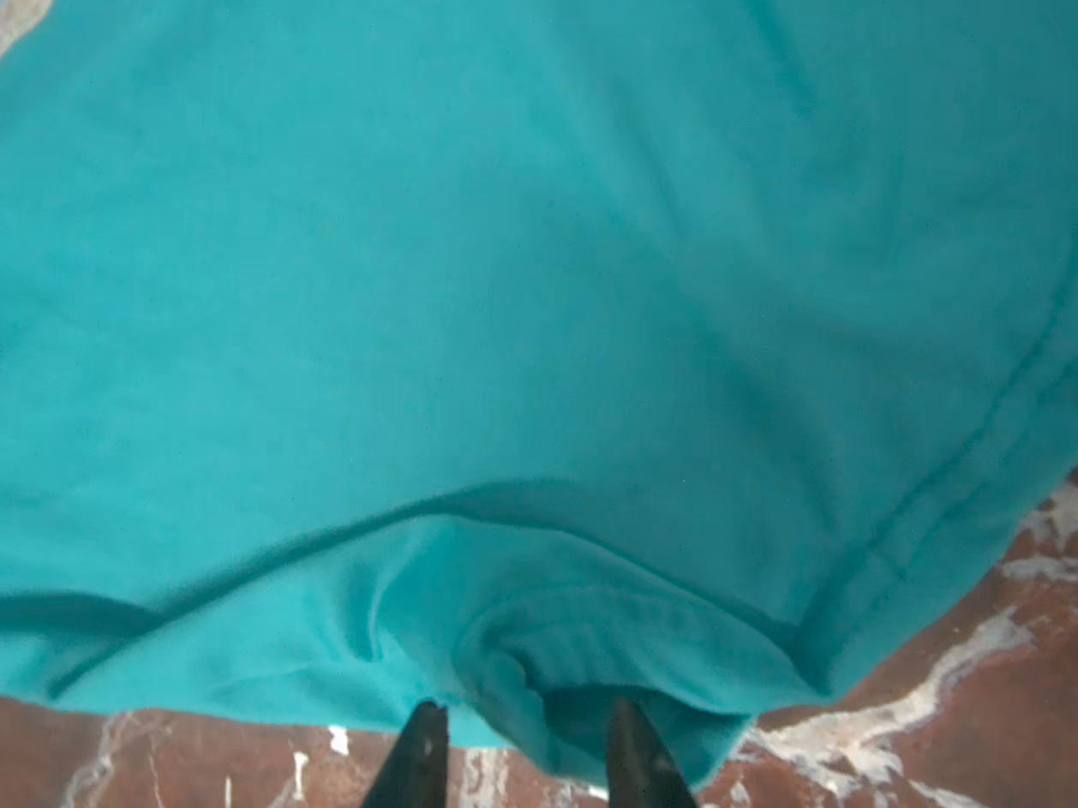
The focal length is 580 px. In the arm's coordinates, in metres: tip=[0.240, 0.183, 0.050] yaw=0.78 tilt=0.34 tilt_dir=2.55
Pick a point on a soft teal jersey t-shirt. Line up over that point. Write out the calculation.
Soft teal jersey t-shirt: at (510, 299)
Going straight down, the gripper lands at: (529, 603)
Error right in the picture ≈ -0.004 m
Error up in the picture ≈ 0.064 m
Picture right, in the arm's axes = (cos(yaw), sin(yaw)) = (cos(0.78), sin(0.78)) = (0.711, 0.703)
Picture up, in the arm's axes = (-sin(yaw), cos(yaw)) = (-0.703, 0.711)
Move = error right × picture right + error up × picture up = -0.004 × (0.711, 0.703) + 0.064 × (-0.703, 0.711) = (-0.048, 0.043) m
Target = tip + move = (0.240, 0.183) + (-0.048, 0.043) = (0.192, 0.226) m
Distance to move = √((-0.048)² + 0.043²) = 0.064 m
Lined up already (within 0.02 m)? 0.064 ≥ 0.02, so no
